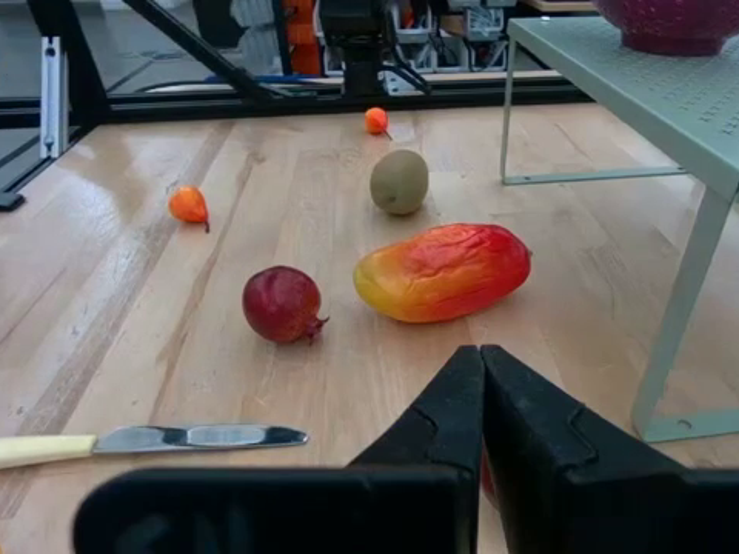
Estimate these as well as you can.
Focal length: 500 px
Measured from the camera, the closer of the mango and the shelf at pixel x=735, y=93 is the shelf.
The mango has a width of 64 mm.
A ruler laid along the mango would read about 118 mm.
